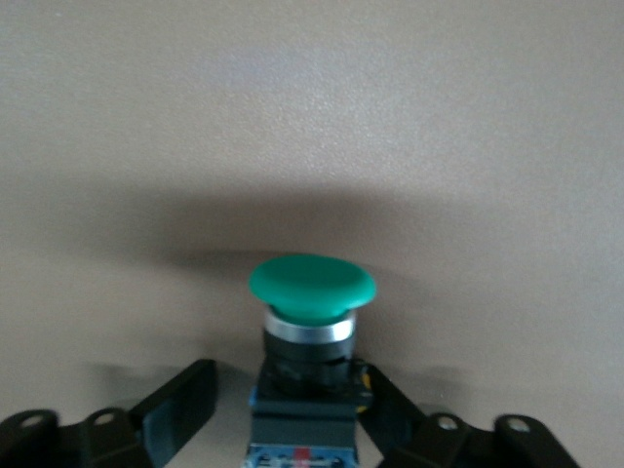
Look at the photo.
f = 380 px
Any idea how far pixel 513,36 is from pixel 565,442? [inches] 5.9 in.
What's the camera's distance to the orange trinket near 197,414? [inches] I don't see an orange trinket.
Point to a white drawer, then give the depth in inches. I don't see any white drawer in this image.
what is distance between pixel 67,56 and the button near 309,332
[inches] 4.7 in.
